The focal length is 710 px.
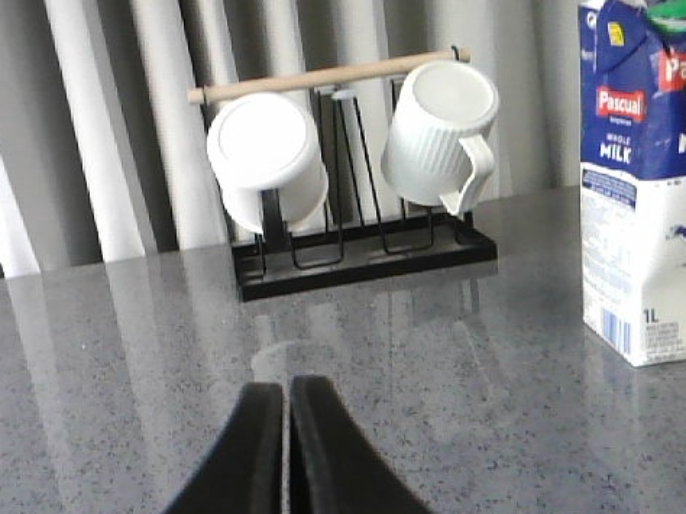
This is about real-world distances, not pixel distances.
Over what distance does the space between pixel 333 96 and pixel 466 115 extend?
115mm

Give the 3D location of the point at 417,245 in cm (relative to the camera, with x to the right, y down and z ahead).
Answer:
(6.9, -1.1, 66.6)

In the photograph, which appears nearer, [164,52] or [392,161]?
[392,161]

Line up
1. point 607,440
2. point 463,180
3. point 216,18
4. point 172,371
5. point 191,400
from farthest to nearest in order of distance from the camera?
1. point 216,18
2. point 463,180
3. point 172,371
4. point 191,400
5. point 607,440

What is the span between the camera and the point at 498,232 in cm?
68.8

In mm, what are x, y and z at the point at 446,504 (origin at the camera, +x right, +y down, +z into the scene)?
(45, 108, 316)

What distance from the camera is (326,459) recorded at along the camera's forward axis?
8.5 cm

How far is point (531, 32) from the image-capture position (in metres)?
0.80

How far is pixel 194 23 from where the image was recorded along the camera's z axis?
0.71 m

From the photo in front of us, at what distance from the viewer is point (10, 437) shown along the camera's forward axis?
1.364 ft

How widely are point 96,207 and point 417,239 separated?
0.34 metres

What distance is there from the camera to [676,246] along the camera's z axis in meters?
0.38

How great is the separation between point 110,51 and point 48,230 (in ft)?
0.66

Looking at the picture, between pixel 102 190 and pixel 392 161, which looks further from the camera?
pixel 102 190

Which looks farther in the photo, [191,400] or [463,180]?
[463,180]

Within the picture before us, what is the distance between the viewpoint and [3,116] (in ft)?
2.30

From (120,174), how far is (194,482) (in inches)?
27.46

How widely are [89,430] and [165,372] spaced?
74mm

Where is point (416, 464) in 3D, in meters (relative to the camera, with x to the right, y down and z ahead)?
(0.035, 0.099, 0.346)

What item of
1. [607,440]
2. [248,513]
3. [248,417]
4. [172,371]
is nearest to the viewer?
[248,513]

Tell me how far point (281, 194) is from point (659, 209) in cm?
26.6

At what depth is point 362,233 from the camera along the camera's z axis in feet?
2.35

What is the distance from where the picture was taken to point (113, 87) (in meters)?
0.72
